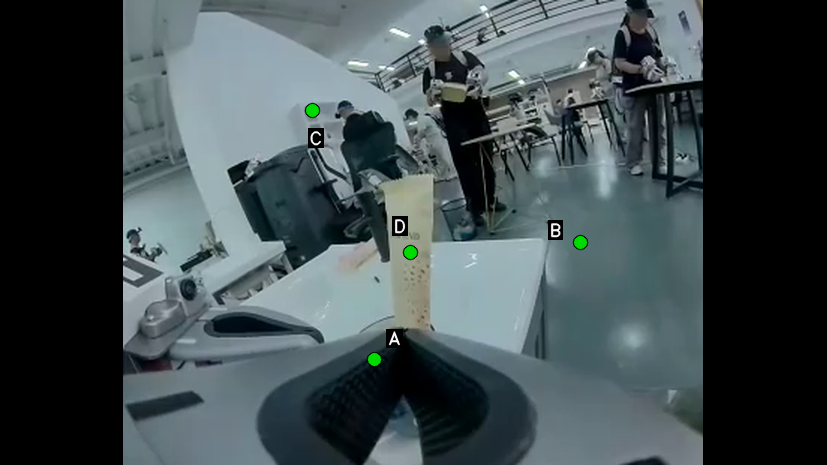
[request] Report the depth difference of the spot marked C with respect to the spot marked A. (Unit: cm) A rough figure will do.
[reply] 272 cm
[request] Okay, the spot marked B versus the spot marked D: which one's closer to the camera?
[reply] The spot marked D
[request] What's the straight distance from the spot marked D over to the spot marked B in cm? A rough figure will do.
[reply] 133 cm
